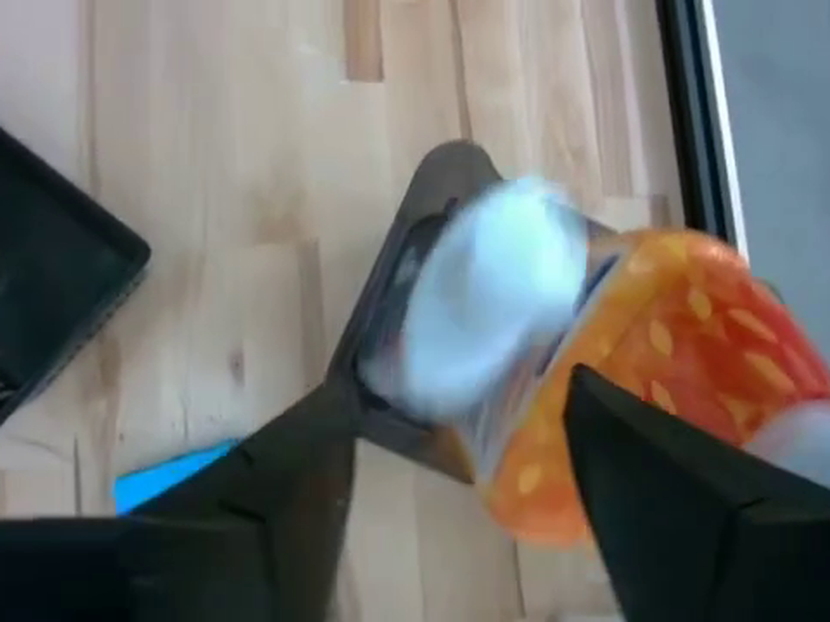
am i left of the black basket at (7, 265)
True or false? False
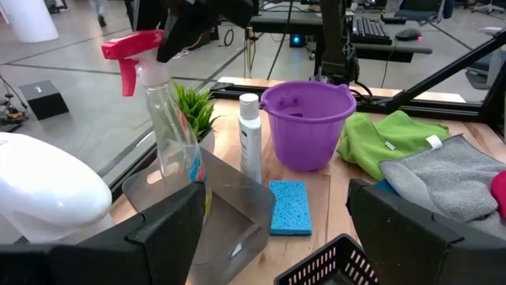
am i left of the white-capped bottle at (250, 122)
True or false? False
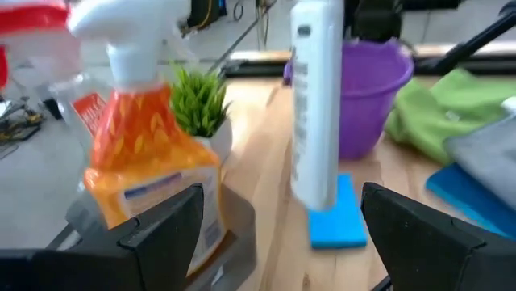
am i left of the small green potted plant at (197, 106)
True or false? False
